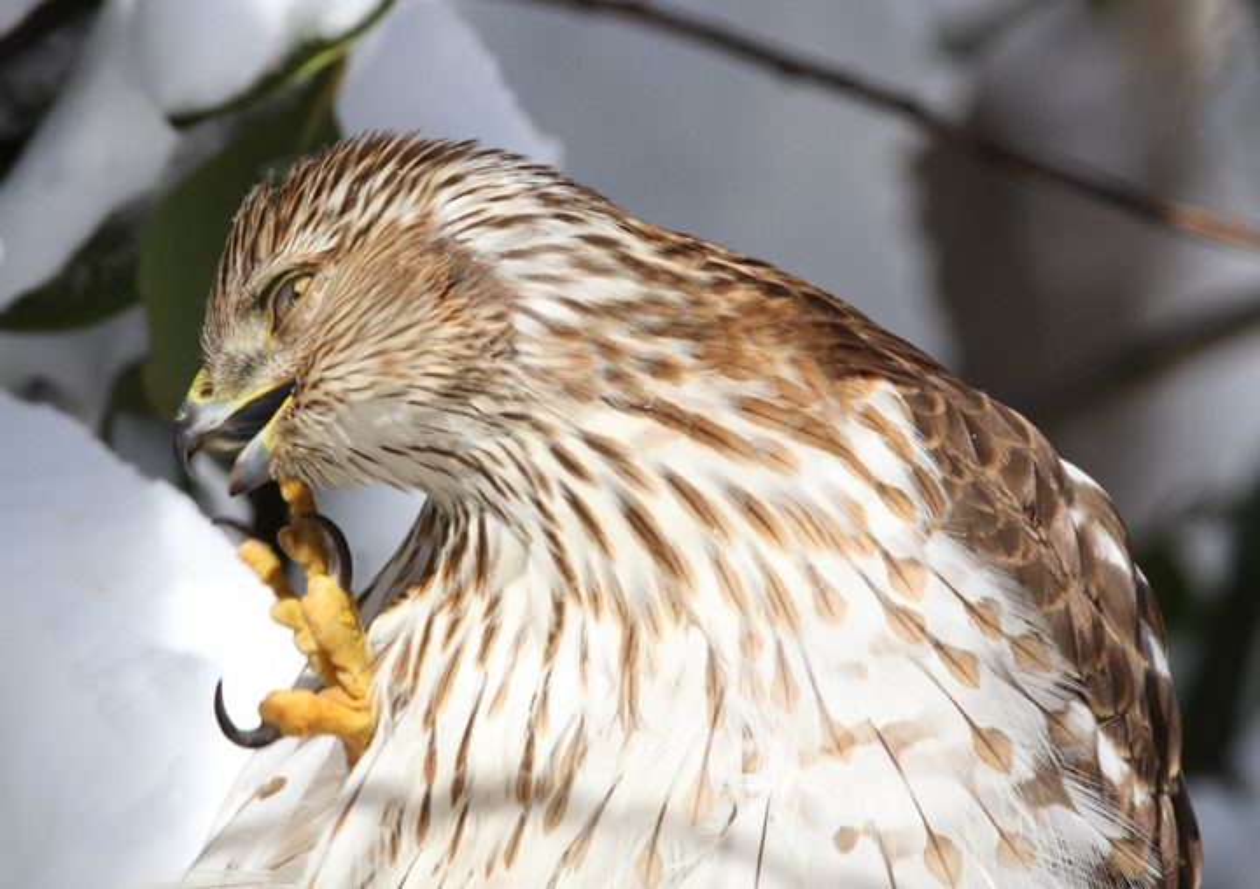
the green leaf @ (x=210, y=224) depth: 34.5 cm
